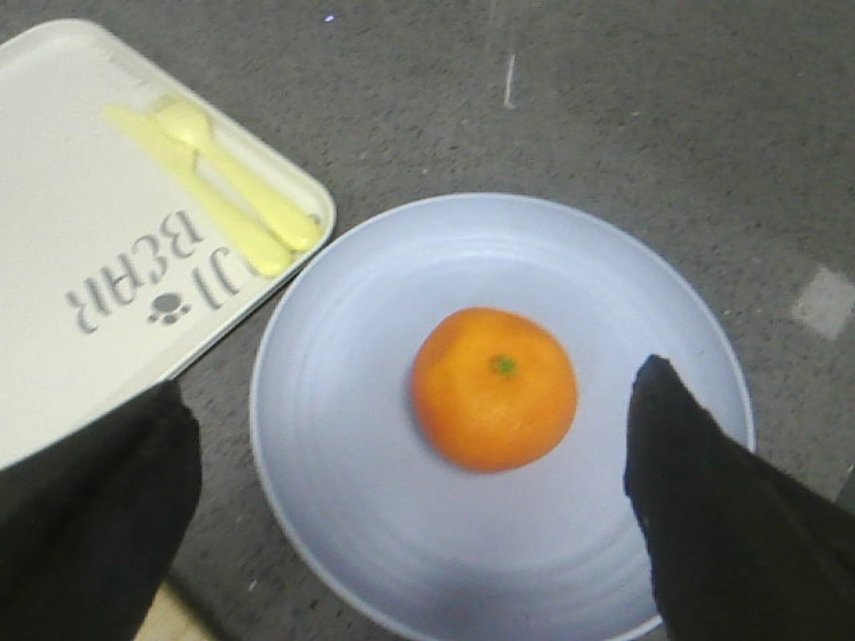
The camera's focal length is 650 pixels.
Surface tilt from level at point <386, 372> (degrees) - 8°
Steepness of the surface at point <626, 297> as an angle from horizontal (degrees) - 38°
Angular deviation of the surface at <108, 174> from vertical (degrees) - 89°
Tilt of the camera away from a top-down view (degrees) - 28°
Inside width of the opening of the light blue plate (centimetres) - 21.3 cm
